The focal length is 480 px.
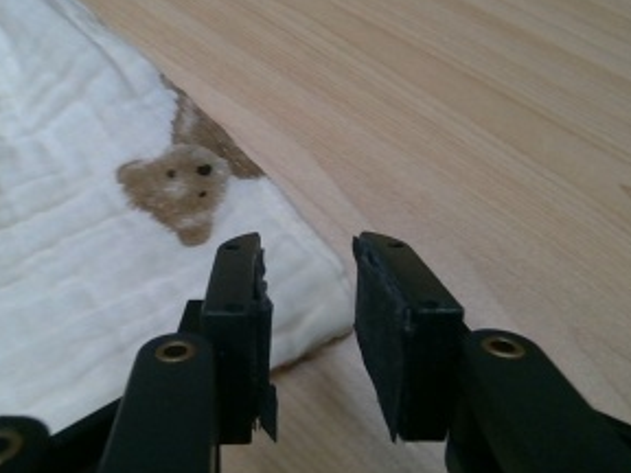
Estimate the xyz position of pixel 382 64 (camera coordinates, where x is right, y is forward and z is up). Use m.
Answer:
(0.025, 0.182, 0.064)

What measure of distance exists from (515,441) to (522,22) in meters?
0.188

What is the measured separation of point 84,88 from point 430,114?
0.126m

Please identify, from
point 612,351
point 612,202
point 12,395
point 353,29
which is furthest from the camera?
point 353,29

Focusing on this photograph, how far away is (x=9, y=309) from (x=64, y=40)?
0.111 metres

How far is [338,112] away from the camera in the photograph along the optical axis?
17.0 cm

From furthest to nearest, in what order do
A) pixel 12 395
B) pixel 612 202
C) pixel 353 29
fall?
pixel 353 29 → pixel 612 202 → pixel 12 395

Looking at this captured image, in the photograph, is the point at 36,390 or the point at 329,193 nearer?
the point at 36,390

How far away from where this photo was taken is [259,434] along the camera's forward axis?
4.71 inches

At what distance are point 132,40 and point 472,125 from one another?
132mm

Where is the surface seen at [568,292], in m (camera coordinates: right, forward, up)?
(0.073, 0.145, -0.016)

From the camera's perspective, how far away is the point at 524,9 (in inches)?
7.90

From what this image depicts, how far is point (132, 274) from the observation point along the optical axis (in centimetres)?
13.6

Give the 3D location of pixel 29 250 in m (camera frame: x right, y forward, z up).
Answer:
(-0.087, 0.137, -0.004)

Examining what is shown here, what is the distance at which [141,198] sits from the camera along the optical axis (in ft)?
0.486

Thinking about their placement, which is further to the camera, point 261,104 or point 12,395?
point 261,104

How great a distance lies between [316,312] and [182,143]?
74 mm

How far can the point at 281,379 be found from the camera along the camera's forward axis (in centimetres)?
12.7

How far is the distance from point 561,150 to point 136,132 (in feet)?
0.475

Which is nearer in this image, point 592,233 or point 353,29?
point 592,233

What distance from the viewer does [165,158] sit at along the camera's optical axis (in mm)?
156

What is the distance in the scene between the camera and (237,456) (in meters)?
0.117

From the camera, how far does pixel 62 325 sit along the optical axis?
12.7 cm
